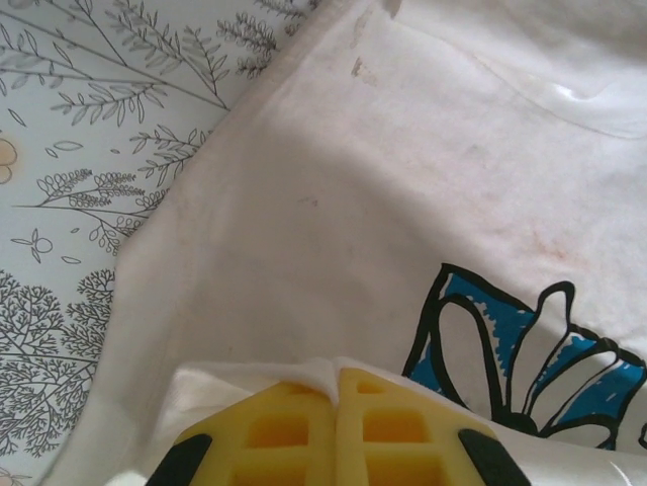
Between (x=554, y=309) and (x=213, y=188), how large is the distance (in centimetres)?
22.0

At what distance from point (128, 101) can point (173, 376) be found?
11.9 cm

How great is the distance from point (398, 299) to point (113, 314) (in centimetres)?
13.6

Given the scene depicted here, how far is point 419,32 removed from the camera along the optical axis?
197 mm

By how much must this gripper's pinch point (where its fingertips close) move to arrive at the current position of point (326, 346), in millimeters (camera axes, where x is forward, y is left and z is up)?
(105, 2, -18)

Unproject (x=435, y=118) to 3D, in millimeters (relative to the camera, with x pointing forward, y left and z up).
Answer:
(206, -57, 65)

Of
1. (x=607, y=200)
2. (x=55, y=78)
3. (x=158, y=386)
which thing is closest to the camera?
(x=55, y=78)

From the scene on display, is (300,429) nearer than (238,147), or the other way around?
(300,429)

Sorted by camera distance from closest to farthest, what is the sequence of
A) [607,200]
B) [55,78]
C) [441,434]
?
[441,434] → [55,78] → [607,200]

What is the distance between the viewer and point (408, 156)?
0.20 m

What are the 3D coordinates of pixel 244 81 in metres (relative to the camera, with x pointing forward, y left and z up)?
(0.172, 0.036, 0.071)

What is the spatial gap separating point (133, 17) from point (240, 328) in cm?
13.8

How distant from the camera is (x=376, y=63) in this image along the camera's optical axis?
191 millimetres

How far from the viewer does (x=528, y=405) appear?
0.25 meters

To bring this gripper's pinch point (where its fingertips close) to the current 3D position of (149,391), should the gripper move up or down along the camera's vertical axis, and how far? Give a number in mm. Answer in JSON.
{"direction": "down", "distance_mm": 31}

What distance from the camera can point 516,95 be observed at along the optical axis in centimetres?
22.1

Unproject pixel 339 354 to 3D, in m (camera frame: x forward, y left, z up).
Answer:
(0.202, -0.006, -0.057)

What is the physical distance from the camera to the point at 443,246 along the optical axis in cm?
21.6

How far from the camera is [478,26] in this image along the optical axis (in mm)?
208

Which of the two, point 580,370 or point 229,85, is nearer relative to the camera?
point 229,85

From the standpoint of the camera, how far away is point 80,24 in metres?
0.15

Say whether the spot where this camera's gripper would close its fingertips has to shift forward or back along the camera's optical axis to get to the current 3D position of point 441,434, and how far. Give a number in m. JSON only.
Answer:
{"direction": "back", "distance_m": 0.031}

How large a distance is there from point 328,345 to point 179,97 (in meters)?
0.13

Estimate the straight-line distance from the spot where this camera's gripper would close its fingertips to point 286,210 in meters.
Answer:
0.11

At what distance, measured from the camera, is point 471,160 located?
216mm

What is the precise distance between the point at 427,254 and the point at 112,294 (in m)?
0.15

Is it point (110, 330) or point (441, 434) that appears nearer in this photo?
point (441, 434)
